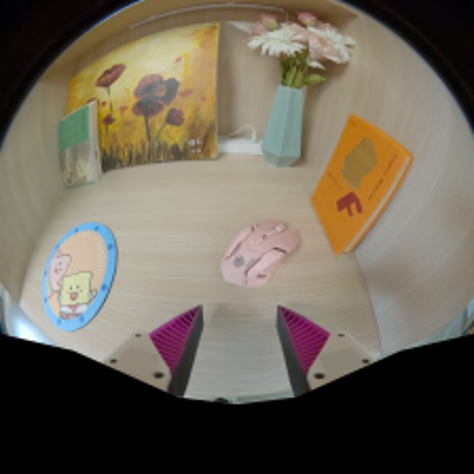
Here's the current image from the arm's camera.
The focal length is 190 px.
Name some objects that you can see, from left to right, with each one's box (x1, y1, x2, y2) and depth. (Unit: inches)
1. white power strip: [218, 138, 262, 154]; 17.0 in
2. pink computer mouse: [220, 220, 300, 288]; 8.5 in
3. teal vase: [260, 85, 305, 167]; 14.1 in
4. orange book: [311, 114, 413, 254]; 7.2 in

